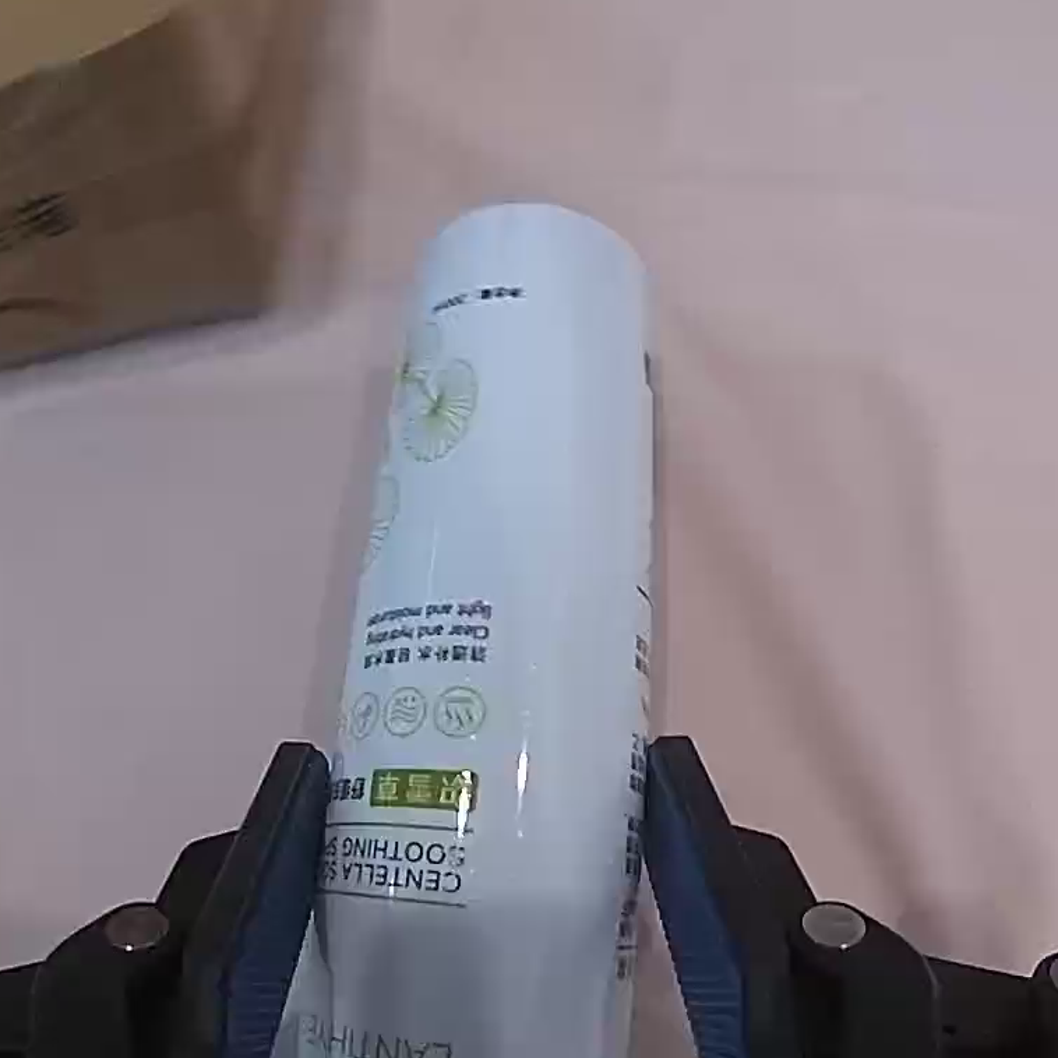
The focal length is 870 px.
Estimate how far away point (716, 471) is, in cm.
15.8
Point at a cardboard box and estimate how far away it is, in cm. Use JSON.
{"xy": [35, 43], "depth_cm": 29.0}
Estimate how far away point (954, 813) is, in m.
0.124
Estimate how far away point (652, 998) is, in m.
0.120
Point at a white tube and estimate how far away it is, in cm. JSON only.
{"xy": [462, 1026], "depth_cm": 9.2}
